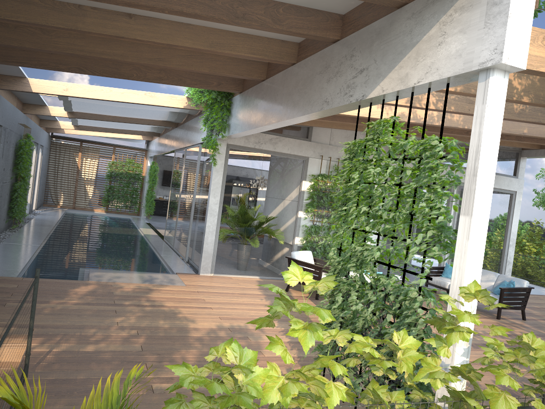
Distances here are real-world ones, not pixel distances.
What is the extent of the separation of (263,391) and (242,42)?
4.68m

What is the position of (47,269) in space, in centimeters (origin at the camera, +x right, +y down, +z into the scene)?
(-405, 116, 850)

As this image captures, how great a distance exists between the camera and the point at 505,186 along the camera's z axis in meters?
12.0

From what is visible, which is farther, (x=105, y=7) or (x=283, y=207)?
(x=283, y=207)

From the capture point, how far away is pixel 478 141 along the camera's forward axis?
9.64ft

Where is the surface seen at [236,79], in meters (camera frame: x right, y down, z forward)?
(-0.62, -2.12, 7.97)

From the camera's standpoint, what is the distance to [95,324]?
549cm

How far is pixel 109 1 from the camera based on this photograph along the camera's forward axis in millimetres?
4092

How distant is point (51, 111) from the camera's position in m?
13.2

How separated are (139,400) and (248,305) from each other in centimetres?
363

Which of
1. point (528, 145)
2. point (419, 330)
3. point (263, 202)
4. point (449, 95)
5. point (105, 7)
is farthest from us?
point (528, 145)

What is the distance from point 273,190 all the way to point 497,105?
23.2ft

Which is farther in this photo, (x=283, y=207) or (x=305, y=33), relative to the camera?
(x=283, y=207)

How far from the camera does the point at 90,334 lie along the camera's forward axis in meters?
5.15

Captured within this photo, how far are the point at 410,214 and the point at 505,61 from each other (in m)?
1.26

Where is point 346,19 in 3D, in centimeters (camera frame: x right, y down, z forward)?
(74, -185, 475)

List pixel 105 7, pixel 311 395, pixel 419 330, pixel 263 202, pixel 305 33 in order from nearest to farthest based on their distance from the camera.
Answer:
pixel 311 395 < pixel 419 330 < pixel 305 33 < pixel 105 7 < pixel 263 202

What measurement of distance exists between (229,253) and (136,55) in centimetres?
454

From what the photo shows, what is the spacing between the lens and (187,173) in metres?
11.9

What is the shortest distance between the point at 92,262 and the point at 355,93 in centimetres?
723

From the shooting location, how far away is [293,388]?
1798 millimetres

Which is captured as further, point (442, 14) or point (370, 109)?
point (370, 109)

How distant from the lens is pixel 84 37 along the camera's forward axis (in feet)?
19.8
